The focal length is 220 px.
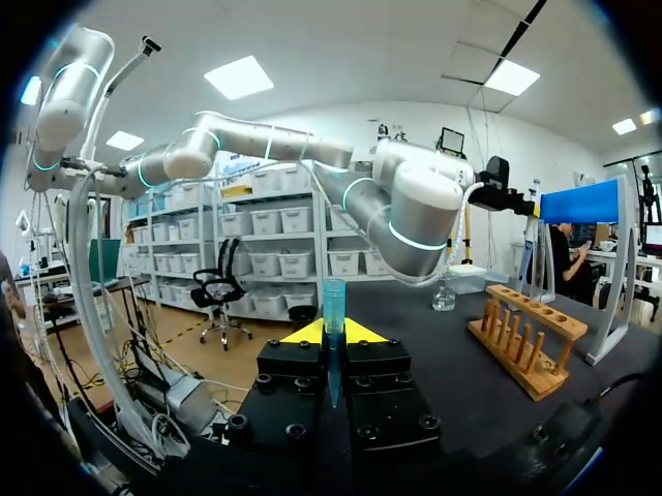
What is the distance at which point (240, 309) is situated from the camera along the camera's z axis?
215.2 centimetres

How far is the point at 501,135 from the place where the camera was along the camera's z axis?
217.0 cm

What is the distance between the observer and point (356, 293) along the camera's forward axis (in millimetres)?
692

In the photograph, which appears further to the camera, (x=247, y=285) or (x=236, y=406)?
(x=247, y=285)

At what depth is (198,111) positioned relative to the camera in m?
2.118

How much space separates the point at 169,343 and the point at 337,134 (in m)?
2.973

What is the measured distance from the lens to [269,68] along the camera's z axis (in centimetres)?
166.1

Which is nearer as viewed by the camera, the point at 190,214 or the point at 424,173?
the point at 424,173

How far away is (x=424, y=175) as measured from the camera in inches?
10.82

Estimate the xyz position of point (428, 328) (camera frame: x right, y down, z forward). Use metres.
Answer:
(0.189, 0.176, 0.388)

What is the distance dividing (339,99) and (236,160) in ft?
5.248

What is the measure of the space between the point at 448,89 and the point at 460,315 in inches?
108.01

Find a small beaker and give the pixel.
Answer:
[444,297]

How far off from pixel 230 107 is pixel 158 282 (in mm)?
2689

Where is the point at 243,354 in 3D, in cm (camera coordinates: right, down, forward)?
(-75.2, 93.4, 150.6)

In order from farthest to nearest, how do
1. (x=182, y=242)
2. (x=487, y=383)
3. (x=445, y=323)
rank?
(x=182, y=242)
(x=445, y=323)
(x=487, y=383)

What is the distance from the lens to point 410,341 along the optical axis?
347 millimetres

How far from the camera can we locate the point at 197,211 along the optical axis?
241.5 cm
